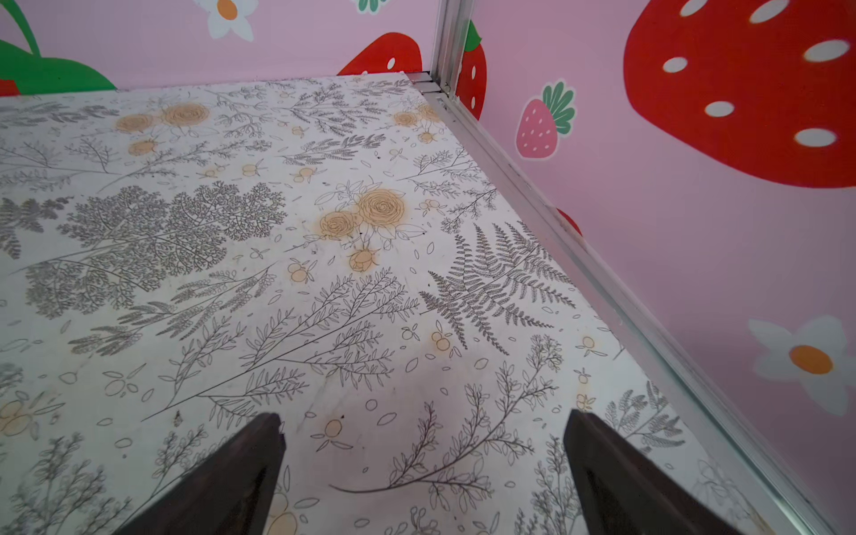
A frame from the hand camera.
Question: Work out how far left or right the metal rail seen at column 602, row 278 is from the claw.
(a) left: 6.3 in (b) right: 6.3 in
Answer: b

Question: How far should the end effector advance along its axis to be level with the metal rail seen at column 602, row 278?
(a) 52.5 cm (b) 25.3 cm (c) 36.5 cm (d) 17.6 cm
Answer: d

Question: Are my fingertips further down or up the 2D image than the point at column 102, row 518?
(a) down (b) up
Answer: b

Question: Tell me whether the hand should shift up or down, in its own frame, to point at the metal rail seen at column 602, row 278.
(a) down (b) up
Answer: a

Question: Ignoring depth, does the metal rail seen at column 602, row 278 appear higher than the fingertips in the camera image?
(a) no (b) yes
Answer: b

